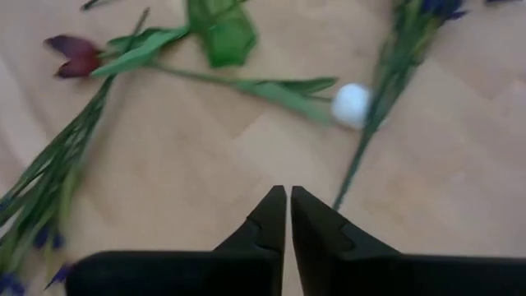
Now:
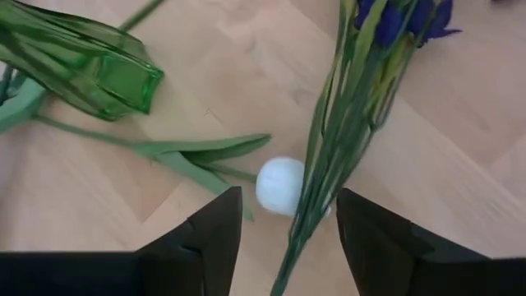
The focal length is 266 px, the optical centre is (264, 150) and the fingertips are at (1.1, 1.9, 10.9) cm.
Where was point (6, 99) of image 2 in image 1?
[131, 49]
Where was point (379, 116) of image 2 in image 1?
[418, 58]
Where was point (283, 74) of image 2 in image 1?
[346, 40]
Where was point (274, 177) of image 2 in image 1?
[346, 96]
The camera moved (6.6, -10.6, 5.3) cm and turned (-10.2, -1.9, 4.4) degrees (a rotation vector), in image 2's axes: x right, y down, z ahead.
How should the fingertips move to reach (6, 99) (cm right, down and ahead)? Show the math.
In image 1: (131, 49)
Lens distortion: small
Without the rotation = (131, 49) rotated by (10.2, 1.9, -4.4) degrees = (121, 4)
Parallax in x = 121 − 6 = 115 px
Pixels from centre = 121 − 264 = -143 px
Depth = (focal length × move right − pixels from centre × move ahead) ÷ parallax = (266 × 6.6 − (-143) × 5.3) ÷ 115 = (1755.6 − (-757.9)) ÷ 115 = 2513.5 ÷ 115 = 21.9 cm
Right of the camera ≈ -21.5 cm
Down from the camera ≈ -4.2 cm
Offset = (right, down, depth) − fingertips = (-21.5, -4.2, 21.9) − (1.1, 1.9, 10.9) = (-22.6, -6.1, 11.0) cm
Between the fingers? no
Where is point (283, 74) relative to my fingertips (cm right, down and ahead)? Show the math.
In image 1: (346, 40)
Lens distortion: small
Without the rotation = (346, 40) rotated by (10.2, 1.9, -4.4) degrees = (353, -30)
Parallax in y = -30 − 74 = -104 px
Pixels from centre = -30 − 150 = -180 px
Depth = (focal length × move down − pixels from centre × move ahead) ÷ parallax = (266 × (-10.6) − (-180) × 5.3) ÷ (-104) = (-2819.6 − (-954)) ÷ (-104) = -1865.6 ÷ (-104) = 17.9 cm
Right of the camera = (x − centre x) × depth ÷ focal length = (283 − 264) × 17.9 ÷ 266 = 1.3 cm
Down from the camera = (y − centre y) × depth ÷ focal length = (74 − 150) × 17.9 ÷ 266 = -5.1 cm
Offset = (right, down, depth) − fingertips = (1.3, -5.1, 17.9) − (1.1, 1.9, 10.9) = (0.2, -7.0, 7.0) cm
Between the fingers? no
